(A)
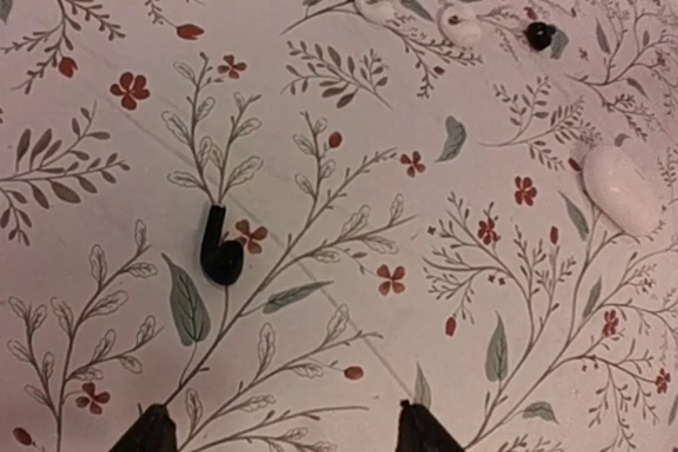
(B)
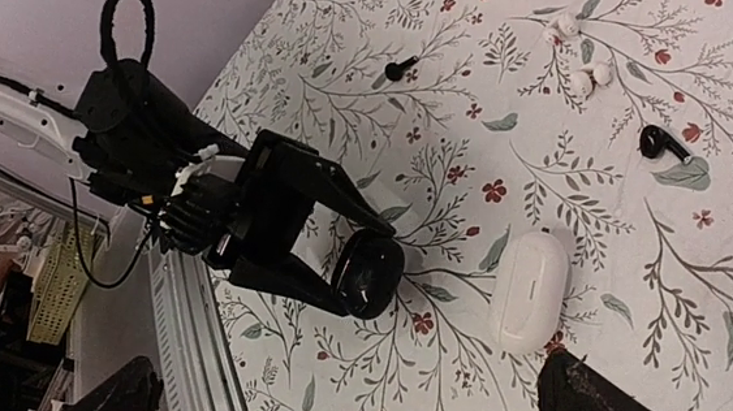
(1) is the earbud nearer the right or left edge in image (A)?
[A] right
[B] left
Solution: [B]
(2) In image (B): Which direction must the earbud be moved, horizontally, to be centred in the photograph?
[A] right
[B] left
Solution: [B]
